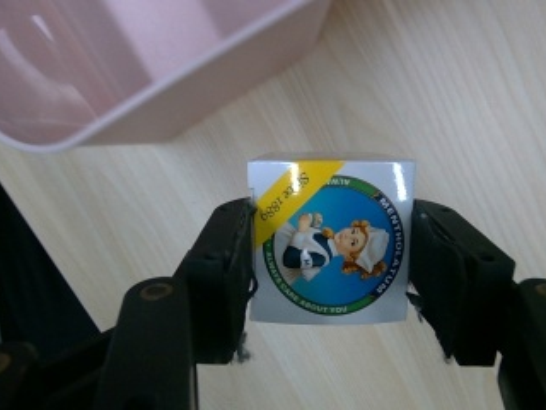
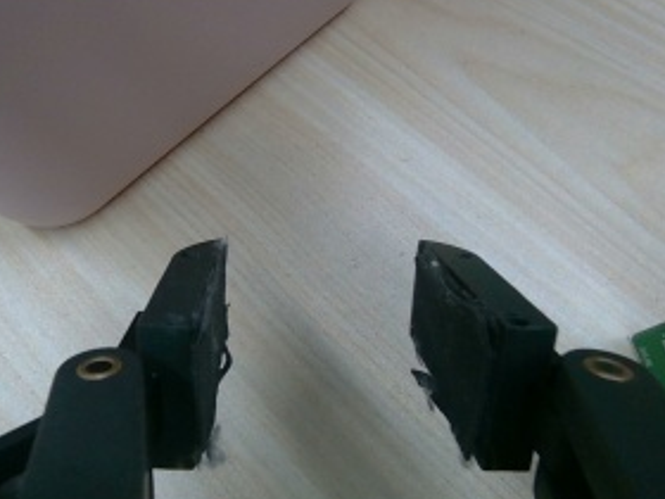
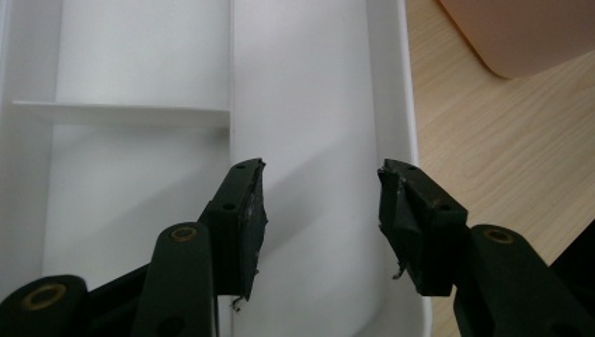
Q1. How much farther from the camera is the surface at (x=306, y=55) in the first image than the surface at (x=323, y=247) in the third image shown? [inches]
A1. 4.2 inches.

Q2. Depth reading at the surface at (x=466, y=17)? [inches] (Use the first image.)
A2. About 9.6 inches.

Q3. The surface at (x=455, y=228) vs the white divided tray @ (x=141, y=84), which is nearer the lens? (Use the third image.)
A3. The surface at (x=455, y=228).

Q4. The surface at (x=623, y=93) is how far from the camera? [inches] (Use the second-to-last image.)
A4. About 6.7 inches.

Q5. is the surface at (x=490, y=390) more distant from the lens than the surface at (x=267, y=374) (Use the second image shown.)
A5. No.

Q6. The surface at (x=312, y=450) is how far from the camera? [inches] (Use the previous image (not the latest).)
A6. About 4.8 inches.

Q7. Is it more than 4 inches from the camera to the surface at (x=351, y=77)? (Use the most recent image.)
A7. Yes.

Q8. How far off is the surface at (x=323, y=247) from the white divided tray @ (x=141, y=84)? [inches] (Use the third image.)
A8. About 4.5 inches.

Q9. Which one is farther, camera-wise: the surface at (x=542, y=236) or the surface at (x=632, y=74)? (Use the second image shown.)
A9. The surface at (x=632, y=74).

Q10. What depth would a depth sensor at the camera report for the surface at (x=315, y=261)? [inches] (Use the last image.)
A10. About 5.7 inches.

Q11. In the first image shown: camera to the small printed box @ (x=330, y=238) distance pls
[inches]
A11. About 3.8 inches.

